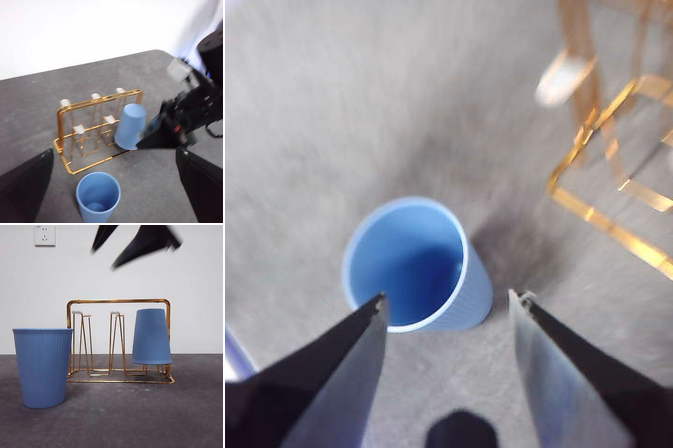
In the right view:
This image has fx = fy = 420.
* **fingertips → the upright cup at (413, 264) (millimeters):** 190
